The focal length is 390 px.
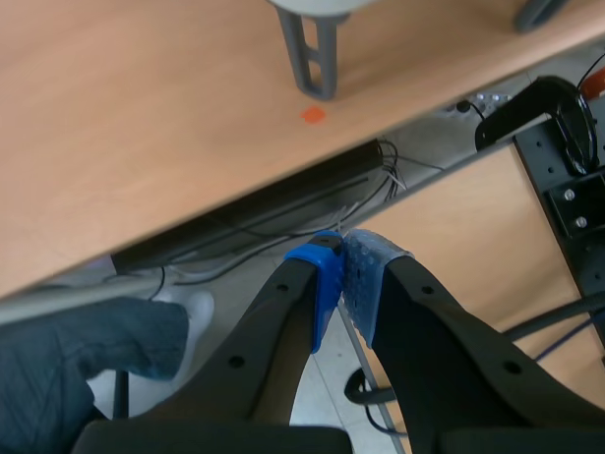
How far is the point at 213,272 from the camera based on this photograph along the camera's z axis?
48.16 inches

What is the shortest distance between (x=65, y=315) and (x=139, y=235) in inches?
19.84

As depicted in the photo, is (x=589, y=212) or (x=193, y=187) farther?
(x=193, y=187)

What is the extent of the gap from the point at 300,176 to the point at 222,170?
16.9 cm

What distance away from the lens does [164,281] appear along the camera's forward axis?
1237 mm

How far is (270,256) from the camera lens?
1214 mm

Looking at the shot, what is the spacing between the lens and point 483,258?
41.5cm

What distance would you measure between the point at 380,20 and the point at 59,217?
0.457m

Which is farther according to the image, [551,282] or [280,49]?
[280,49]

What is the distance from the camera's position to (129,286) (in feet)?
3.213

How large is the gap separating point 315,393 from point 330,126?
3.095 ft

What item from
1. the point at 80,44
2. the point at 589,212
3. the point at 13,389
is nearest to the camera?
the point at 589,212

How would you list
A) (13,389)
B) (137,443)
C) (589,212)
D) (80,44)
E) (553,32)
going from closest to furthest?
(137,443) → (589,212) → (553,32) → (80,44) → (13,389)

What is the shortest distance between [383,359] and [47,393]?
825mm

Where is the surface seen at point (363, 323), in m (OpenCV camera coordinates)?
(0.019, 0.030, 0.119)

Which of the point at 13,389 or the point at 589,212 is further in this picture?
the point at 13,389

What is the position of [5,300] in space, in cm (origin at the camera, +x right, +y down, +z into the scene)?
(-38.8, 9.6, 50.3)

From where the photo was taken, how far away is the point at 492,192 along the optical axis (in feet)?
1.366

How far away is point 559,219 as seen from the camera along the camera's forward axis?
395mm

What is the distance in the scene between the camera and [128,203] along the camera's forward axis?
1.562 ft

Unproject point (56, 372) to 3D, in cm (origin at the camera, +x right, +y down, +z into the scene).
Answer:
(-47.7, 28.4, 74.3)

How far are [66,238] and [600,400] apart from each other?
0.641 m

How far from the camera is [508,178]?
0.416 metres
